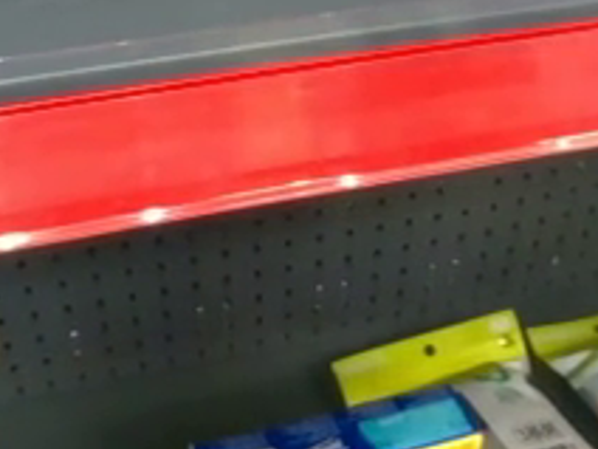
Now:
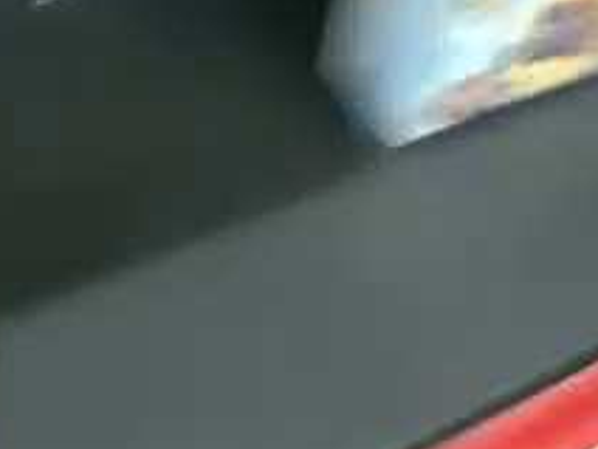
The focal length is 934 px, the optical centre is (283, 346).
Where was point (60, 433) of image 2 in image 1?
out of view
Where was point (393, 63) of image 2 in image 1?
out of view
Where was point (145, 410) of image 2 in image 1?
out of view
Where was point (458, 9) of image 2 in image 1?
out of view
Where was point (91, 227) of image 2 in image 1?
out of view
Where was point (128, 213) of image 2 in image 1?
out of view
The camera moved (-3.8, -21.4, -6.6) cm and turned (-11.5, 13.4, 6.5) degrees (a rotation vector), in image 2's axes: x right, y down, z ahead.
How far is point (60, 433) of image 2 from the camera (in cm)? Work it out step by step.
Match in image 1: out of view, so can't triangulate
Depth by eye ≈ 33.7 cm
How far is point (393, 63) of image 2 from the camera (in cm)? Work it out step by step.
Match in image 1: out of view, so can't triangulate
Depth by eye ≈ 42.0 cm
